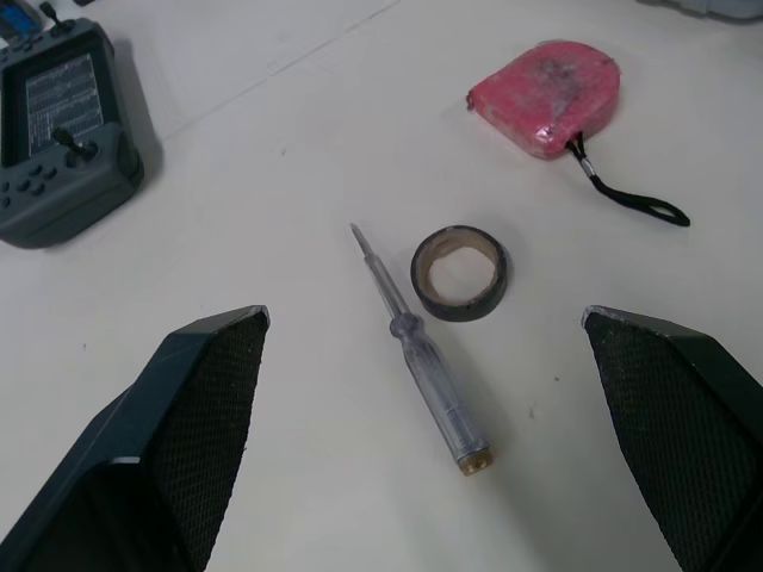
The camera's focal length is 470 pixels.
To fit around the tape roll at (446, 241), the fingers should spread 4 cm.
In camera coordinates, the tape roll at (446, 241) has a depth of 22 cm.
